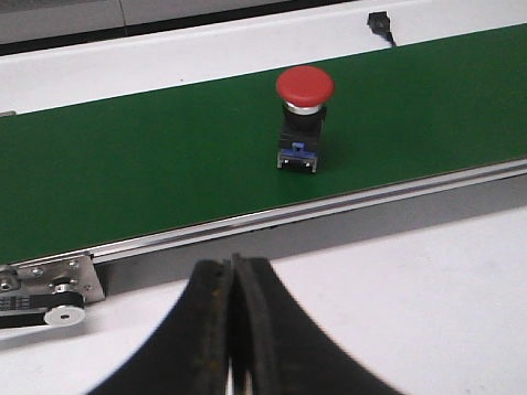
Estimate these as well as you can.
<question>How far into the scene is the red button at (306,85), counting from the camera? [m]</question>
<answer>~0.353 metres</answer>
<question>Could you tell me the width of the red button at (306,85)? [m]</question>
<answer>~0.037 metres</answer>
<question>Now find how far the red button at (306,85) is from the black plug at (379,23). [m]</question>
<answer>~0.315 metres</answer>
